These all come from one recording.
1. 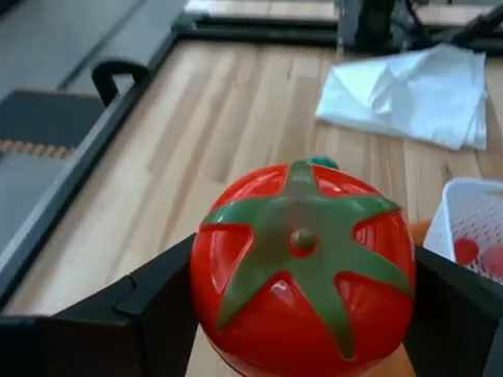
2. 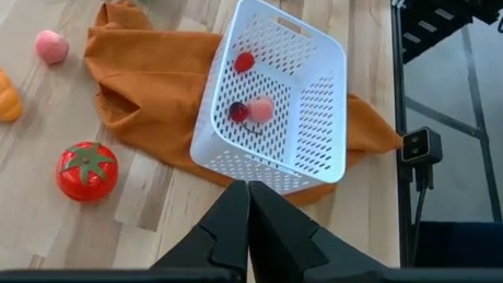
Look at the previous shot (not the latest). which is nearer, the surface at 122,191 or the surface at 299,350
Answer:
the surface at 299,350
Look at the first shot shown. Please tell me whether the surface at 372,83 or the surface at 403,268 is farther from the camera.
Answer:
the surface at 372,83
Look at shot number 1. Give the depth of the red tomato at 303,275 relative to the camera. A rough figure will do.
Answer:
7 cm
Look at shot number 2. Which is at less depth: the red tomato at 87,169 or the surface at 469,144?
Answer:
the red tomato at 87,169
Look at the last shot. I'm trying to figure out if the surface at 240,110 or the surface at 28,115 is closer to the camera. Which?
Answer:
the surface at 28,115
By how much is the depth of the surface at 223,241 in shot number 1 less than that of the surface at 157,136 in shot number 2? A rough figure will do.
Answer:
29 cm
